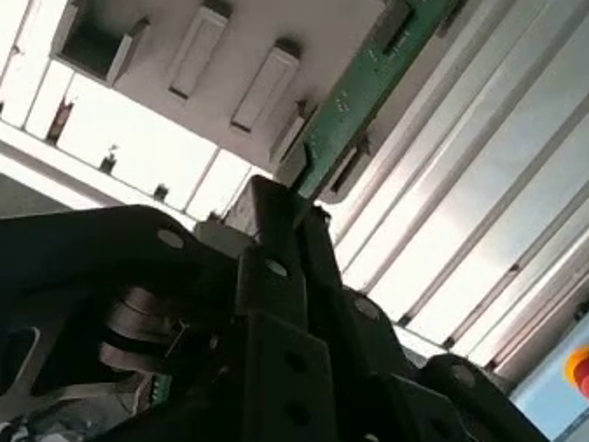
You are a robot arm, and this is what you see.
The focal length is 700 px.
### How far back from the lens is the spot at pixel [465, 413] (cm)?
11.9 centimetres

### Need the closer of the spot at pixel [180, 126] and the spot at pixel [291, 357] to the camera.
the spot at pixel [291, 357]

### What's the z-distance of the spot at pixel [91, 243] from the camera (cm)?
10.4 centimetres

